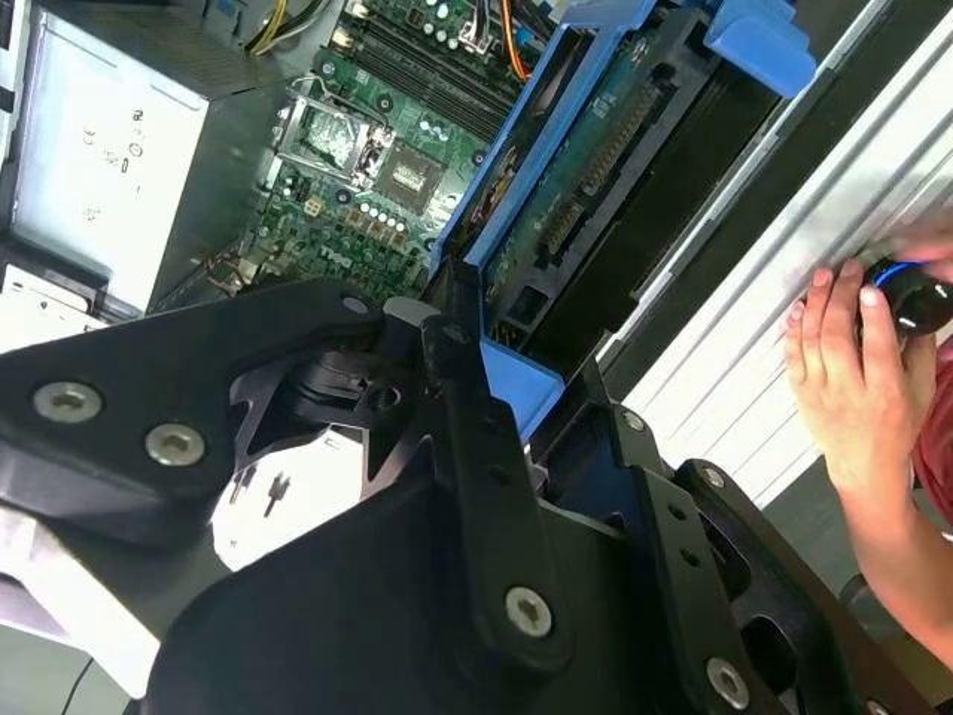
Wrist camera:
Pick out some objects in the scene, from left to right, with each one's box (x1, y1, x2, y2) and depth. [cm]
- green motherboard: [238, 0, 520, 301], 41.4 cm
- blue plastic bracket: [481, 337, 564, 442], 12.6 cm
- blue plastic bracket: [704, 0, 817, 98], 10.1 cm

